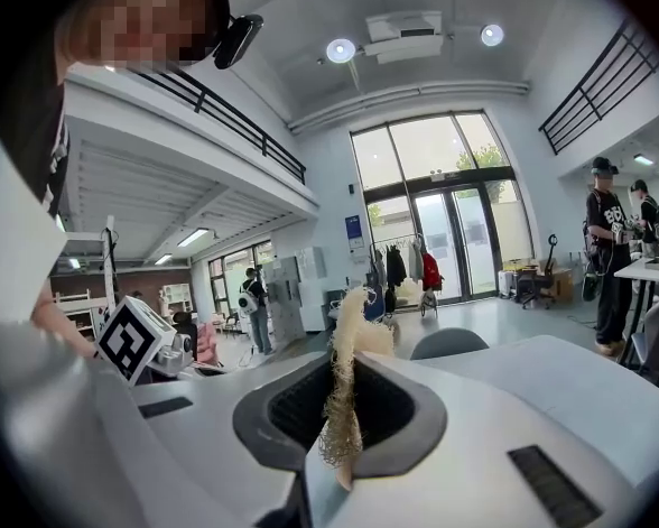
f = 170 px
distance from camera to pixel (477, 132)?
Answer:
253.5 cm.
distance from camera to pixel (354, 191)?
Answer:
345.0 cm.
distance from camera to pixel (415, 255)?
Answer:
273.1 cm.
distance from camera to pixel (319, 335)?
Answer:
307.9 cm.
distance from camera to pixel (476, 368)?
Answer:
33.9 cm.
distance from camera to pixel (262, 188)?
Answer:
217.1 cm.
